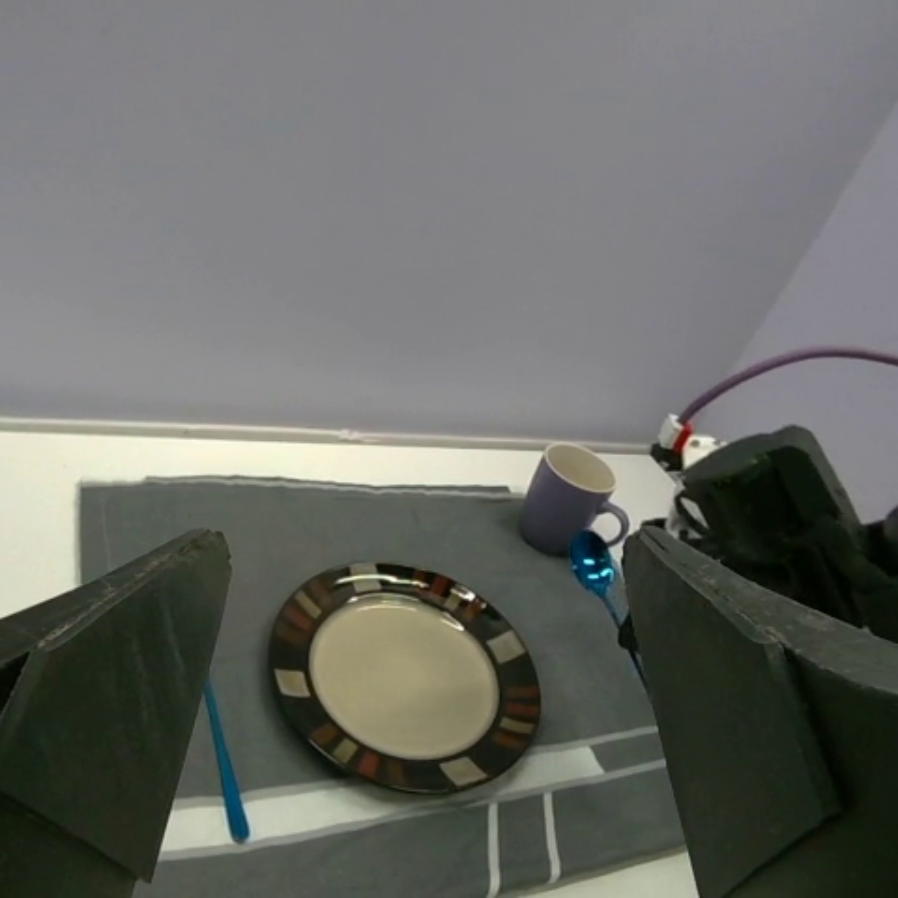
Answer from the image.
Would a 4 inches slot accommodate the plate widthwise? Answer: No.
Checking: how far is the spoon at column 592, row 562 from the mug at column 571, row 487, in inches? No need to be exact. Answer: About 5 inches.
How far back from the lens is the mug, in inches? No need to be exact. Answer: About 29 inches.
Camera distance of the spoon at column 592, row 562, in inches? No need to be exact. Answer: About 25 inches.
